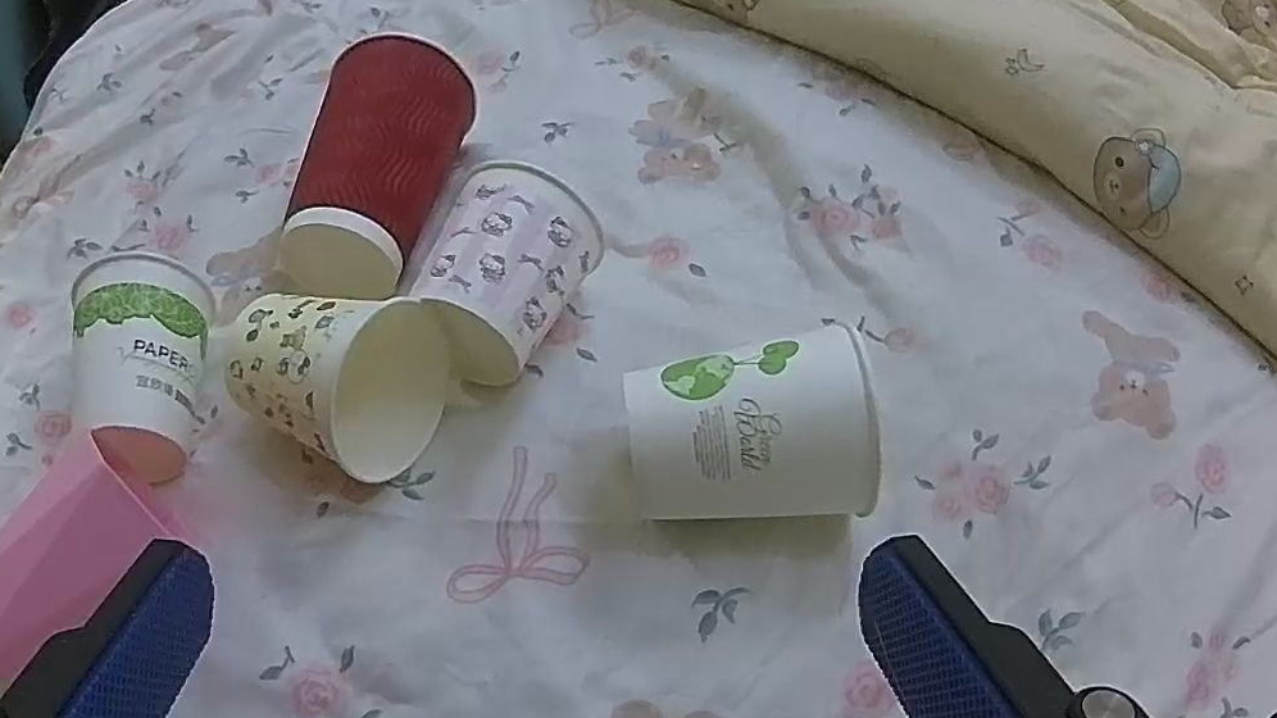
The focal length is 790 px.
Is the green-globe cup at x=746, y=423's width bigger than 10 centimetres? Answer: no
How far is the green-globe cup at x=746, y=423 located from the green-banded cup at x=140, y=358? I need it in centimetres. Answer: 23.9 centimetres
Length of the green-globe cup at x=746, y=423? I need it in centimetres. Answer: 8.2 centimetres
